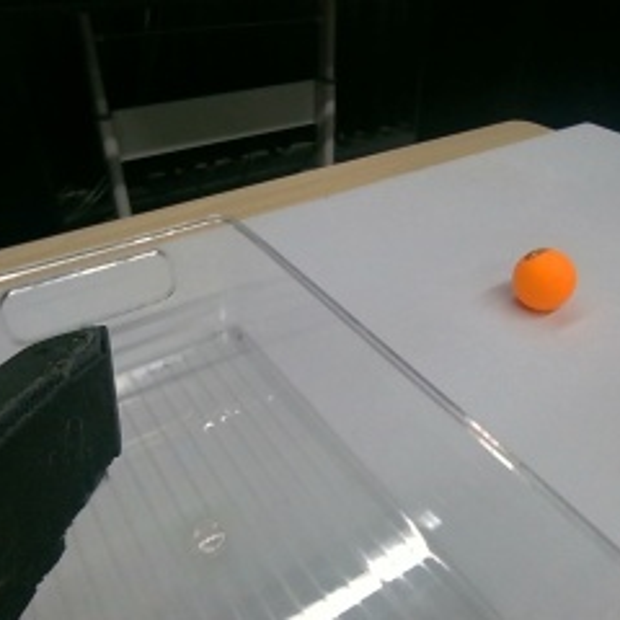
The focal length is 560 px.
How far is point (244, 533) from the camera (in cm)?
24.3
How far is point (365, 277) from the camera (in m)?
0.420
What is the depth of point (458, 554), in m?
0.238
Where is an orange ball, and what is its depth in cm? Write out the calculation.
Location: (543, 275)
Endpoints: (512, 280), (574, 280)
Size in the image = 574 - 512 = 62 px
Real size ~ 3.9 cm
Depth = focal length * real size / size in the image = 560 * 3.9 / 62 = 35.2 cm
